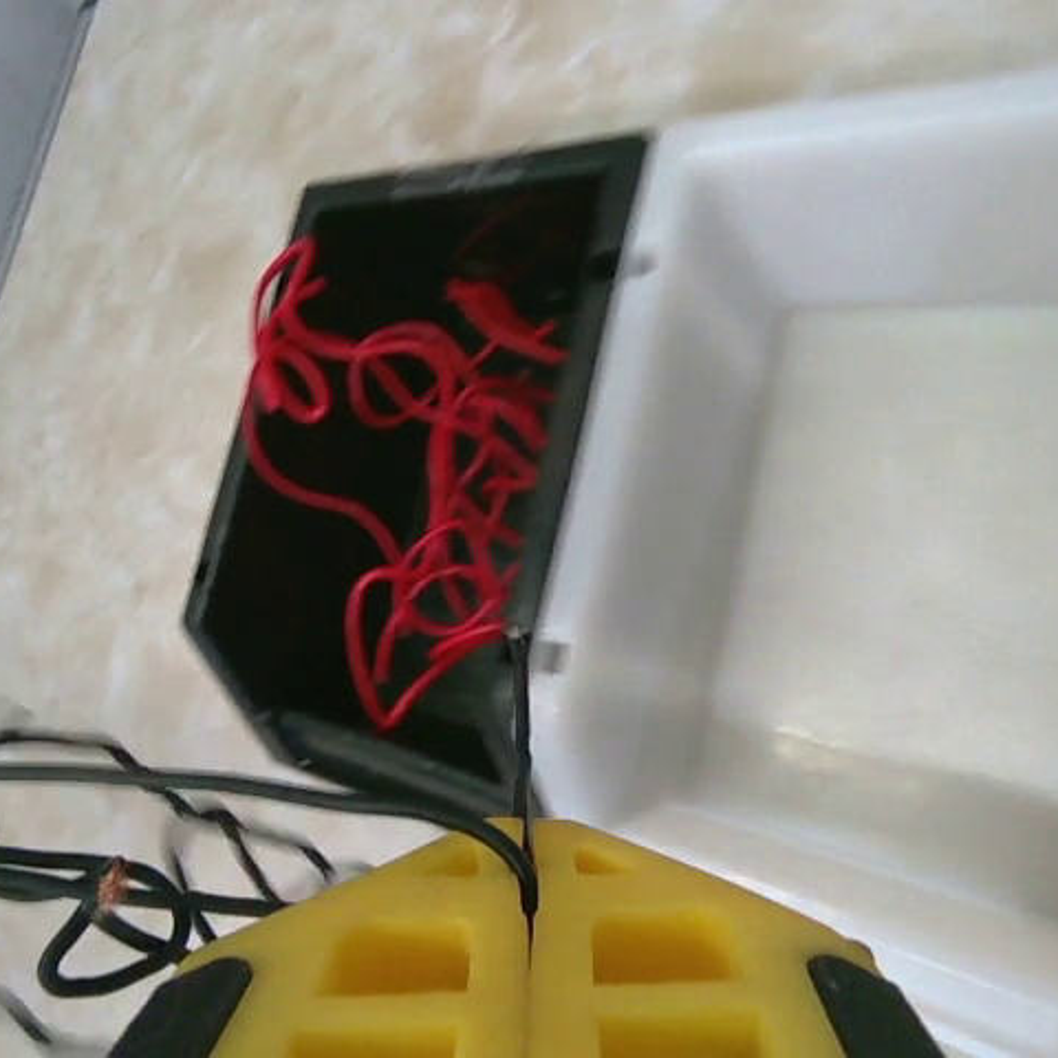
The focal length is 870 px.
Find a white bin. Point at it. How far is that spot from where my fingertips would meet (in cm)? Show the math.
Where the fingertips would meet: pixel (524, 865), depth ~ 9.3 cm
White bin: pixel (898, 501), depth ~ 22.5 cm
Ahead = object depth - fingertip depth = 22.5 - 9.3 = 13.2 cm
Right of the fingertips ~ 9.8 cm
Down from the fingertips ~ -4.5 cm
Distance = sqrt(ahead**2 + right**2 + down**2) = sqrt(13.2**2 + 9.8**2 + (-4.5)**2) = 17.0 cm
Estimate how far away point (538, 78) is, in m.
0.332
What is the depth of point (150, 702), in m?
0.376
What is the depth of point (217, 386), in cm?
40.2
